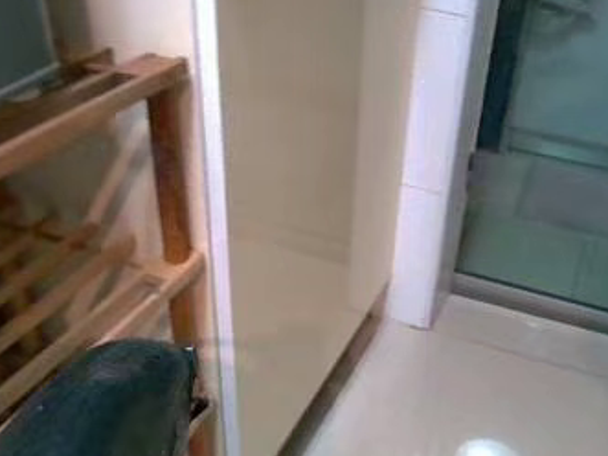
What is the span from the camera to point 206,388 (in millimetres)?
801

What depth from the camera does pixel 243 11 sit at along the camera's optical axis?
2.034 feet

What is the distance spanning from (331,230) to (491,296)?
514 millimetres

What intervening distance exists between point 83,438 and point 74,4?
60.9cm

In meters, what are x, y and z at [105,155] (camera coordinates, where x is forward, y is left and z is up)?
(0.676, 0.169, 0.061)

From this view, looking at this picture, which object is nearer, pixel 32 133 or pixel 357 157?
pixel 32 133

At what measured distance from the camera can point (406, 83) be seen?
1.087 meters

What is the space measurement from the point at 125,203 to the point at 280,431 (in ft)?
1.348

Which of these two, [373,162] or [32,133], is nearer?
[32,133]

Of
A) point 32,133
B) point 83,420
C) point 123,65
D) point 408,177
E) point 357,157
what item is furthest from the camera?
point 408,177

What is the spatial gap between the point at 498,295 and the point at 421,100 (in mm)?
421

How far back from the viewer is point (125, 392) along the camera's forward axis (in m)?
0.079

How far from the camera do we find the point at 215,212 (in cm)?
68.5

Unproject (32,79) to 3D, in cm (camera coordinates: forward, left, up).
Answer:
(51.6, 17.4, 9.4)

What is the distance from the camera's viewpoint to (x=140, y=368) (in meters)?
0.085

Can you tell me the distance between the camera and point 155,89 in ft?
1.965

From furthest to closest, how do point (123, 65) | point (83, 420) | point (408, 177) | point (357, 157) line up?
point (408, 177) > point (357, 157) > point (123, 65) > point (83, 420)

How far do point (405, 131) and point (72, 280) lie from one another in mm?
639

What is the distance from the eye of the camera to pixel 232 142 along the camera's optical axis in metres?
0.662

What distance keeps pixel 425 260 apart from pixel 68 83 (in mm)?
784

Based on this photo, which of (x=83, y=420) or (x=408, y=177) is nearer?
(x=83, y=420)

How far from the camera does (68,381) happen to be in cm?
8.0

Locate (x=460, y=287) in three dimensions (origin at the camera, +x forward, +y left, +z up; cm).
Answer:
(136.9, -29.4, -11.2)
